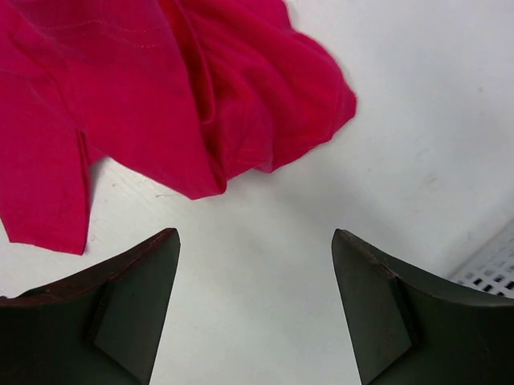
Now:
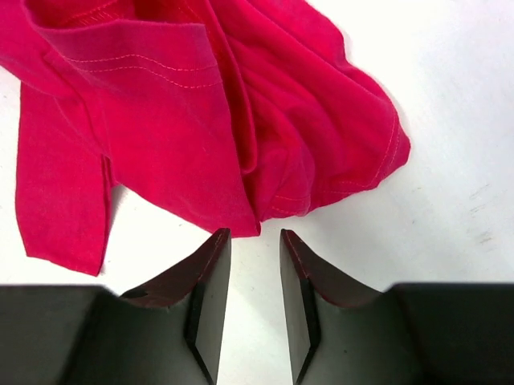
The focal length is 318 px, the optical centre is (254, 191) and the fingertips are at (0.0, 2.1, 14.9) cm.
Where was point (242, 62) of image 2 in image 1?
[200, 31]
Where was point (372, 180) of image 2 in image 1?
[326, 132]
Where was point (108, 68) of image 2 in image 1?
[73, 34]
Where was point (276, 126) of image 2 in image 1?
[233, 85]
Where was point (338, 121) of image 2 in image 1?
[290, 79]
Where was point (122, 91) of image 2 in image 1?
[89, 58]
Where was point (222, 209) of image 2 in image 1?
[188, 169]
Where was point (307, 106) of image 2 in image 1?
[260, 66]
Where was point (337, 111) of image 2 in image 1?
[288, 70]
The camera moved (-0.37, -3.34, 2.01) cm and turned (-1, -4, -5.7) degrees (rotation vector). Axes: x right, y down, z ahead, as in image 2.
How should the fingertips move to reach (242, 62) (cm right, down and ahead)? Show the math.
Match in image 1: (200, 31)
Lens distortion: small
With the camera's turn undone = (200, 31) rotated by (1, 4, 5.7) degrees = (239, 22)
Shift in y = 22 - 62 = -40 px
Pixels from centre = 22 - 191 = -169 px
Depth = (focal length × move down - pixels from centre × move ahead) / shift = (318 × (-3.34) - (-169) × 2.01) / (-40) = (-1062.12 - (-339.69)) / (-40) = -722.43 / (-40) = 18.1 cm
Right of the camera = (x - centre x) × depth / focal length = (242 - 254) × 18.1 / 318 = -0.7 cm
Down from the camera = (y - centre y) × depth / focal length = (62 - 191) × 18.1 / 318 = -7.3 cm
Offset = (right, down, depth) - fingertips = (-0.7, -7.3, 18.1) - (0.0, 2.1, 14.9) = (-0.7, -9.4, 3.2) cm
Between the fingers? no
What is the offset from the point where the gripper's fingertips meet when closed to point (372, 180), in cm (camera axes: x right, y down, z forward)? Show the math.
Match in image 1: (326, 132)
Lens distortion: small
With the camera's turn undone = (326, 132) rotated by (1, 4, 5.7) degrees = (356, 134)
Shift in y = 134 - 180 = -46 px
Pixels from centre = 134 - 191 = -57 px
Depth = (focal length × move down - pixels from centre × move ahead) / shift = (318 × (-3.34) - (-57) × 2.01) / (-46) = (-1062.12 - (-114.57)) / (-46) = -947.55 / (-46) = 20.6 cm
Right of the camera = (x - centre x) × depth / focal length = (372 - 254) × 20.6 / 318 = 7.6 cm
Down from the camera = (y - centre y) × depth / focal length = (180 - 191) × 20.6 / 318 = -0.7 cm
Offset = (right, down, depth) - fingertips = (7.6, -0.7, 20.6) - (0.0, 2.1, 14.9) = (7.6, -2.8, 5.7) cm
Between the fingers? no
